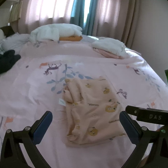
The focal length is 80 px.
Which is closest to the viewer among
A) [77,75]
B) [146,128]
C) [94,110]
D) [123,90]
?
[146,128]

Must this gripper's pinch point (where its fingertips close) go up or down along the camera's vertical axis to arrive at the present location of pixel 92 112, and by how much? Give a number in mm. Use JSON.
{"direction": "down", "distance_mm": 33}

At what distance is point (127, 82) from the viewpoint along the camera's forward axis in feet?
1.14

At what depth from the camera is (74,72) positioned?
356 mm

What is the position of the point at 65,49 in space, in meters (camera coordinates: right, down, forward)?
(-0.138, -0.262, 0.549)

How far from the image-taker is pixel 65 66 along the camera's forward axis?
0.39 meters

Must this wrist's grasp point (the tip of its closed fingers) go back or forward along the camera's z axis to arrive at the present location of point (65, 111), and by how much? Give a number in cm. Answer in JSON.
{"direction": "forward", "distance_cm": 6.9}

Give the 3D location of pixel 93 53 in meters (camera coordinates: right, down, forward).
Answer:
(0.066, -0.224, 0.558)

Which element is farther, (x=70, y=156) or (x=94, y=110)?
(x=94, y=110)

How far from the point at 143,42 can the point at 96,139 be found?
1.64 meters

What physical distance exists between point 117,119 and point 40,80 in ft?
1.00

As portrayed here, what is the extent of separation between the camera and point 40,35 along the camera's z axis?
49.1cm

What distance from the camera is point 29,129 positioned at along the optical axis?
0.06 m

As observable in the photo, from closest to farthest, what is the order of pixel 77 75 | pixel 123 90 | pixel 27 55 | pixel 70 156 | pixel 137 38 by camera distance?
pixel 70 156 → pixel 123 90 → pixel 77 75 → pixel 27 55 → pixel 137 38

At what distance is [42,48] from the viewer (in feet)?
1.75

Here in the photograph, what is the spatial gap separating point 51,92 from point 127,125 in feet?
0.77

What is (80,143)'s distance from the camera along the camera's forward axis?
0.440 ft

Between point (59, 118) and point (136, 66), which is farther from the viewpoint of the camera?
point (136, 66)

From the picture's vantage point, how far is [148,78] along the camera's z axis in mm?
428

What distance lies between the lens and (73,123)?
0.17m

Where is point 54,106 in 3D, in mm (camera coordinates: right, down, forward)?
(-83, 62, 204)

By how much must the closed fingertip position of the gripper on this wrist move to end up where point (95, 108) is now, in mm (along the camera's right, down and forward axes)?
(27, 26, 84)

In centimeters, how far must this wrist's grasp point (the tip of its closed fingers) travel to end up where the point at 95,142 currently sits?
8.7

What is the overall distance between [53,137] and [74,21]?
4.566ft

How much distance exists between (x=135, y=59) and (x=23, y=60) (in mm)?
932

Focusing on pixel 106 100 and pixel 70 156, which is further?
pixel 106 100

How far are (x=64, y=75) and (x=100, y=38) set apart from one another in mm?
551
